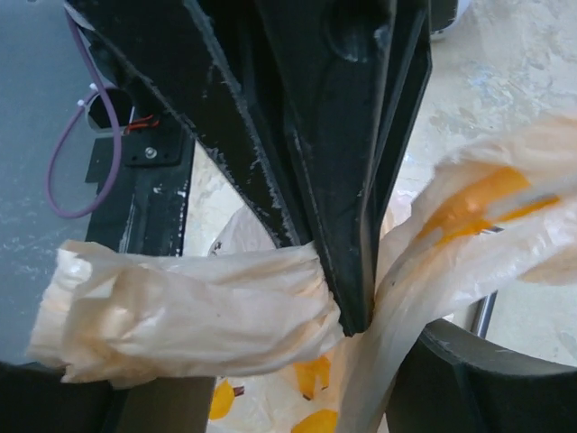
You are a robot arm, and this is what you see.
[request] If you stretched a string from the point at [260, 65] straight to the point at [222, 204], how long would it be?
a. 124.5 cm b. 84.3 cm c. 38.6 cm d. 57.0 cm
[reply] c
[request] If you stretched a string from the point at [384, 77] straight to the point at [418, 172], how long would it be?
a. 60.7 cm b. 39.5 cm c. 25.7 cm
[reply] b
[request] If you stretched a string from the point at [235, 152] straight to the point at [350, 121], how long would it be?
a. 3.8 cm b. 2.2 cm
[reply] b
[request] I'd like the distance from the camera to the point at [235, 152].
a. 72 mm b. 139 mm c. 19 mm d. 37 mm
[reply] a
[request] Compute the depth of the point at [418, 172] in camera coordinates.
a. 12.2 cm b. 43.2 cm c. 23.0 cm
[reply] b
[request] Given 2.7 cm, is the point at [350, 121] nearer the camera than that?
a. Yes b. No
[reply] b
